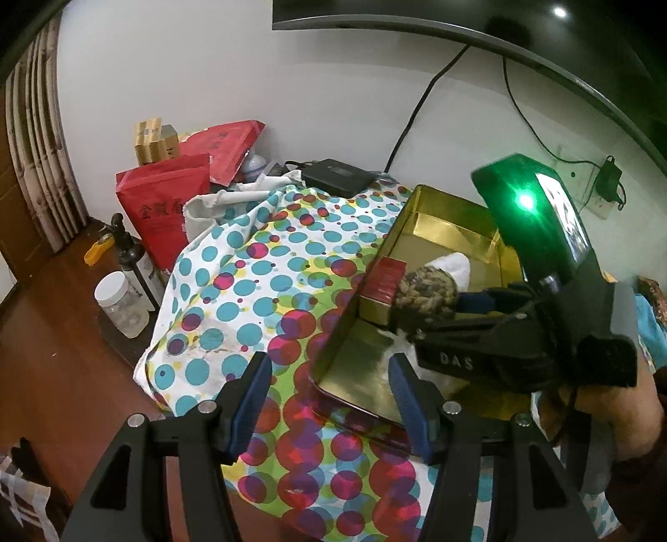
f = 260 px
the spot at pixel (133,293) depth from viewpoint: 352 mm
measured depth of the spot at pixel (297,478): 139 mm
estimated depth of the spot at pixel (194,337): 213 mm
